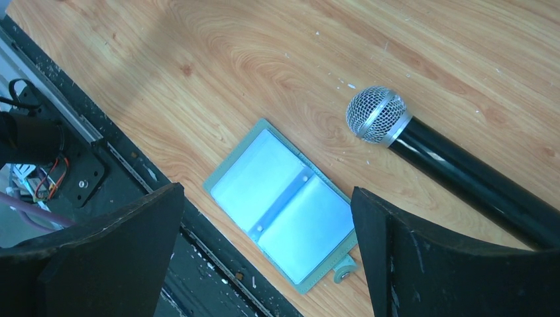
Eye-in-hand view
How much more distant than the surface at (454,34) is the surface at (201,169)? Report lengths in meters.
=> 0.062
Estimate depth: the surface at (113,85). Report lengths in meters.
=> 0.375
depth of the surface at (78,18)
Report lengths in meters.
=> 0.401
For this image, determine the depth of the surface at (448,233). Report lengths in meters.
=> 0.085
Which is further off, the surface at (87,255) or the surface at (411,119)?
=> surface at (411,119)
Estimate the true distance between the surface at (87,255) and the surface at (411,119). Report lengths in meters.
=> 0.237
